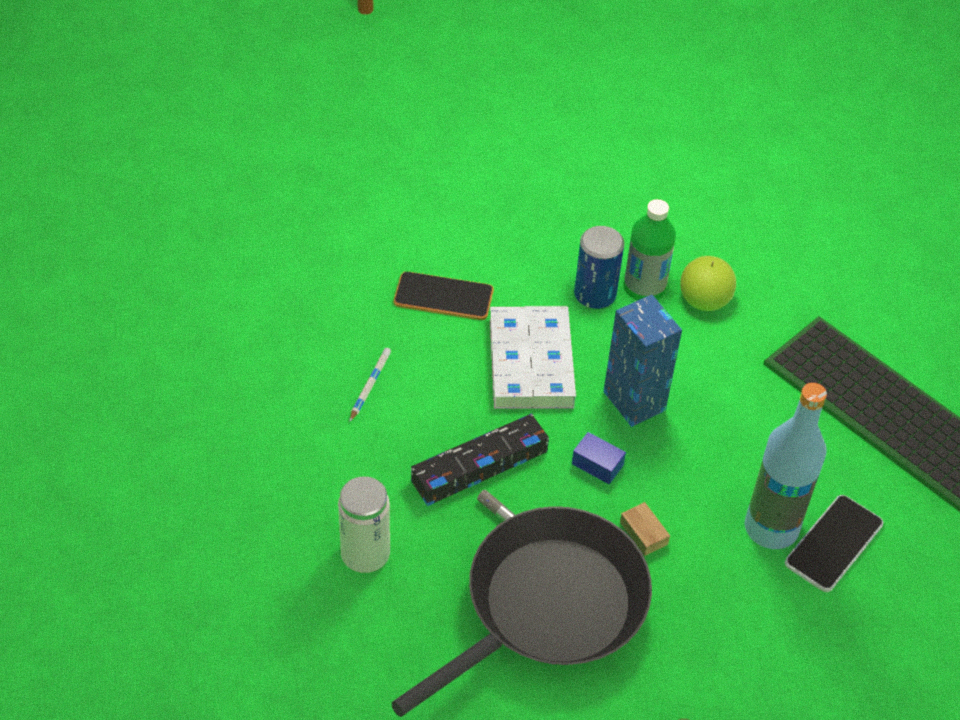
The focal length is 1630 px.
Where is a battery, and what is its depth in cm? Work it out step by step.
Pixel: (494, 505)
Edge pixels: (480, 494), (509, 517)
Size in pixels = √((509 − 480)² + (517 − 494)²) = 37 px
Real size ≈ 5.2 cm
Depth = focal length × real size ÷ size in pixels = 1630 × 5.2 ÷ 37 = 229.1 cm
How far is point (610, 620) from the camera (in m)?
2.148
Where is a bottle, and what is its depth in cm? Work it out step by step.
Pixel: (788, 474)
Edge pixels: (763, 456), (818, 474)
Size in pixels = √((818 − 763)² + (474 − 456)²) = 58 px
Real size ≈ 7.5 cm
Depth = focal length × real size ÷ size in pixels = 1630 × 7.5 ÷ 58 = 210.8 cm
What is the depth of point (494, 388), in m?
2.383
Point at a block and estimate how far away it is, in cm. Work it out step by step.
Pixel: (644, 528)
Edge pixels: (630, 509), (659, 548)
Size in pixels = √((659 − 630)² + (548 − 509)²) = 49 px
Real size ≈ 6.8 cm
Depth = focal length × real size ÷ size in pixels = 1630 × 6.8 ÷ 49 = 226.2 cm
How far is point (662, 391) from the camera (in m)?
2.328
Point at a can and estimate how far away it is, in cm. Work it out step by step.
Pixel: (598, 267)
Edge pixels: (594, 308), (604, 226)
Size in pixels = √((604 − 594)² + (308 − 226)²) = 83 px
Real size ≈ 13.2 cm
Depth = focal length × real size ÷ size in pixels = 1630 × 13.2 ÷ 83 = 259.2 cm
